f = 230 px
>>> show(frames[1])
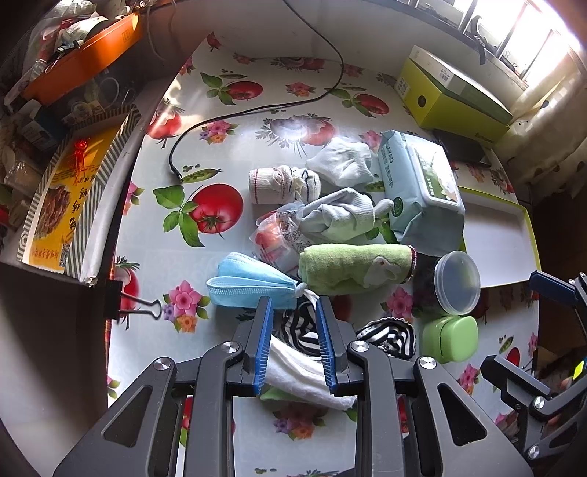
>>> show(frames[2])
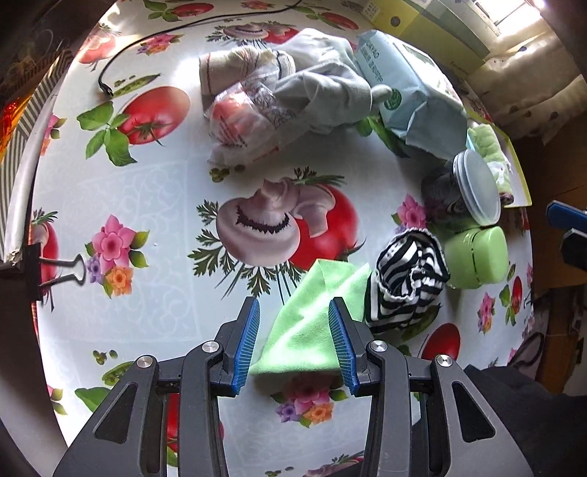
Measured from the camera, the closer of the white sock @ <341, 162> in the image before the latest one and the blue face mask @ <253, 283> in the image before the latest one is the blue face mask.
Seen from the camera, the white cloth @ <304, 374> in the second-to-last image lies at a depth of 0.17m.
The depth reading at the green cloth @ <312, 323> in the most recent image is 0.14m.
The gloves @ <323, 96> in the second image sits 0.13m from the camera.
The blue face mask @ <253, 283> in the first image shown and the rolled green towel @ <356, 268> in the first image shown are 0.09m apart.
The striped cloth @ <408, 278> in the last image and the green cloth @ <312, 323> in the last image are 0.07m apart.
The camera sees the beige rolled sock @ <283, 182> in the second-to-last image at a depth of 0.23m.
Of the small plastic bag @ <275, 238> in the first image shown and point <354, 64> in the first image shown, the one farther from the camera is point <354, 64> in the first image shown.
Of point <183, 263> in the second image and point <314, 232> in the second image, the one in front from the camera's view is point <183, 263> in the second image.
